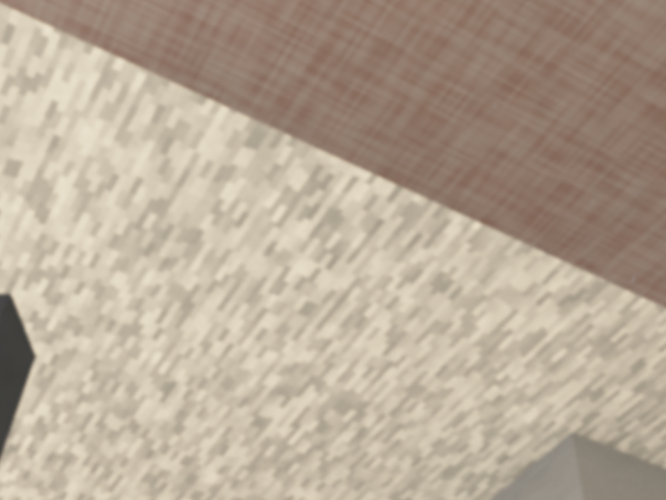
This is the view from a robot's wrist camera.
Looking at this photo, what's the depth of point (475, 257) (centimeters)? 125.9 centimeters.
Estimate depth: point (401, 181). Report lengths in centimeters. It's roughly 31.5 centimeters from the lens.
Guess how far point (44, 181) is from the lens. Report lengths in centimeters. Close to 120.1 centimeters.
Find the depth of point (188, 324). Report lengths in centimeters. The depth is 137.2 centimeters.
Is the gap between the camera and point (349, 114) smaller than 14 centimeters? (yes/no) No
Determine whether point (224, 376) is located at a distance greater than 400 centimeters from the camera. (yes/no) No
